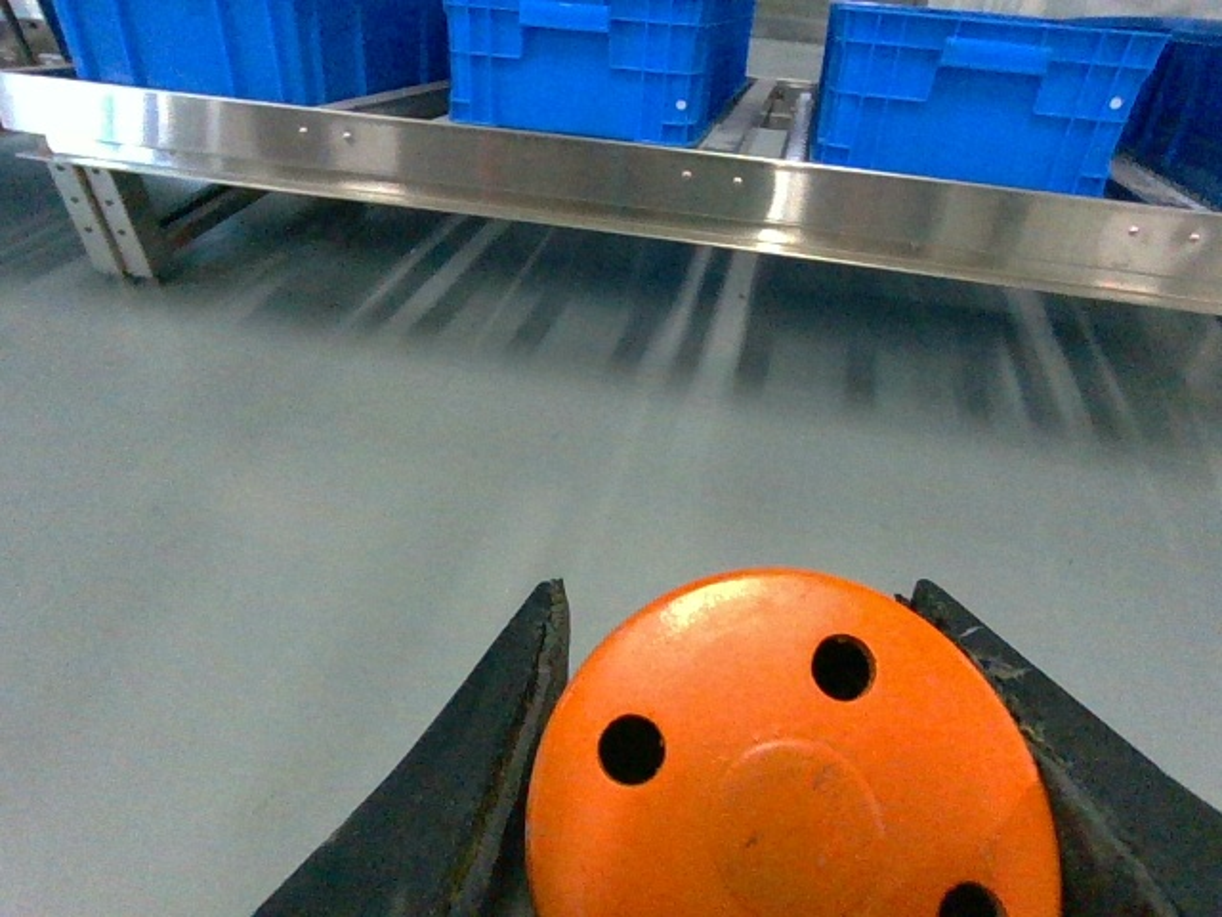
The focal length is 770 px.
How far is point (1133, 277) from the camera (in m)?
0.808
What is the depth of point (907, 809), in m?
0.065
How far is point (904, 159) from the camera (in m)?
0.881
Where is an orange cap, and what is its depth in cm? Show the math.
Position in the image: (774, 746)
Edges: (543, 743), (1024, 743)
Span in pixels = 1024 - 543 = 481 px
Physical span ~ 4.4 cm
Depth = focal length * physical span / span in pixels = 770 * 4.4 / 481 = 7.0 cm
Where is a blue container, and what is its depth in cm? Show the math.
Position in the image: (940, 94)
Edges: (823, 78), (1126, 115)
Span in pixels = sqrt((1126 - 823)**2 + (115 - 78)**2) = 305 px
Physical span ~ 32.2 cm
Depth = focal length * physical span / span in pixels = 770 * 32.2 / 305 = 81.3 cm
